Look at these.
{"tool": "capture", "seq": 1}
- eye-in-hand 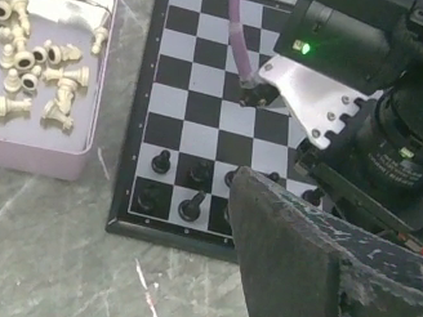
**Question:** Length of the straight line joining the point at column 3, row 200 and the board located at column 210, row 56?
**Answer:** 23.6 centimeters

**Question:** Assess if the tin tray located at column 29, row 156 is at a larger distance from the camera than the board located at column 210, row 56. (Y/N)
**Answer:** N

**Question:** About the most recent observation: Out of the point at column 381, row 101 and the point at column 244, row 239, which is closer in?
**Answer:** The point at column 244, row 239

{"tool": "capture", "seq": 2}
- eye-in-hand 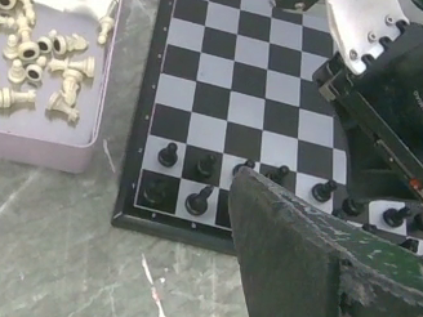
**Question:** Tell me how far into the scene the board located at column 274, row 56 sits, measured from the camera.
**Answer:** 53.5 centimeters

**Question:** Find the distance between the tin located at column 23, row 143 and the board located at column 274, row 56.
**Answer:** 25.3 centimeters

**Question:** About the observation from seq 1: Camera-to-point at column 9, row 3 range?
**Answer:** 48.7 centimeters

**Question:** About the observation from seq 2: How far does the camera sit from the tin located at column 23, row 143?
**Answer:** 40.2 centimeters

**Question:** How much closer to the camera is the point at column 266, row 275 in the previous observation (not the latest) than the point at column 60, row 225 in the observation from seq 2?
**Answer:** 29.7 centimeters

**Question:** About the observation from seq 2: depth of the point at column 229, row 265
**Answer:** 45.4 centimeters

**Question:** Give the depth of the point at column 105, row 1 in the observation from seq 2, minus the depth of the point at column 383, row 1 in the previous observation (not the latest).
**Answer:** 22.5 centimeters

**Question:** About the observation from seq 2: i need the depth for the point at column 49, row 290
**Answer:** 40.1 centimeters

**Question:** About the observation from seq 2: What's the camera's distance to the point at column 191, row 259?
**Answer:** 44.6 centimeters

